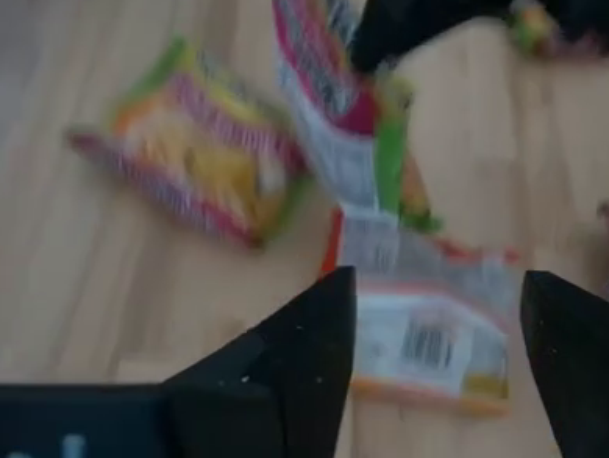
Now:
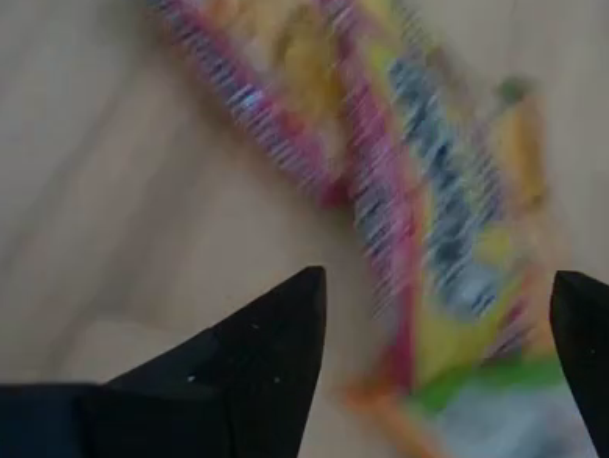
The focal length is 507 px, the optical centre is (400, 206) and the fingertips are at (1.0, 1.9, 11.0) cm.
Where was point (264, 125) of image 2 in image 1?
[195, 212]
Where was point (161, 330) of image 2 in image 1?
[171, 353]
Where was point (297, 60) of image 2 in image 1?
[201, 168]
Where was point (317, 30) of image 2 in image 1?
[210, 145]
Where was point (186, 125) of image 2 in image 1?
[150, 226]
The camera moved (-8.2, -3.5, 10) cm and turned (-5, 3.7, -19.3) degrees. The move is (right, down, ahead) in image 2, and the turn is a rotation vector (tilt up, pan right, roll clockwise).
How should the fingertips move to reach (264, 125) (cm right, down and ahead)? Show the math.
Same point in image 1: (195, 212)
Lens distortion: small
With the camera's turn undone = (195, 212) rotated by (5, -3.7, 19.3) degrees = (172, 92)
Disparity in x = 172 − 264 = -92 px
Pixels from centre = 172 − 400 = -228 px
Depth = (focal length × move right − pixels from centre × move ahead) / disparity = (507 × (-8.2) − (-228) × 10) / (-92) = (-4157.4 − (-2280)) / (-92) = -1877.4 / (-92) = 20.4 cm
Right of the camera = (x − centre x) × depth / focal length = (264 − 400) × 20.4 / 507 = -5.5 cm
Down from the camera = (y − centre y) × depth / focal length = (125 − 206) × 20.4 / 507 = -3.3 cm
Offset = (right, down, depth) − fingertips = (-5.5, -3.3, 20.4) − (1.0, 1.9, 11.0) = (-6.5, -5.2, 9.4) cm
Between the fingers? no
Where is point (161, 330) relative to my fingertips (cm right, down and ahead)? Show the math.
Same point in image 1: (171, 353)
Lens distortion: small
With the camera's turn undone = (171, 353) rotated by (5, -3.7, 19.3) degrees = (105, 221)
Disparity in y = 221 − 330 = -109 px
Pixels from centre = 221 − 206 = 15 px
Depth = (focal length × move down − pixels from centre × move ahead) / disparity = (507 × (-3.5) − 15 × 10) / (-109) = (-1774.5 − 150) / (-109) = -1924.5 / (-109) = 17.7 cm
Right of the camera = (x − centre x) × depth / focal length = (161 − 400) × 17.7 / 507 = -8.3 cm
Down from the camera = (y − centre y) × depth / focal length = (330 − 206) × 17.7 / 507 = 4.3 cm
Offset = (right, down, depth) − fingertips = (-8.3, 4.3, 17.7) − (1.0, 1.9, 11.0) = (-9.3, 2.4, 6.7) cm
Between the fingers? no
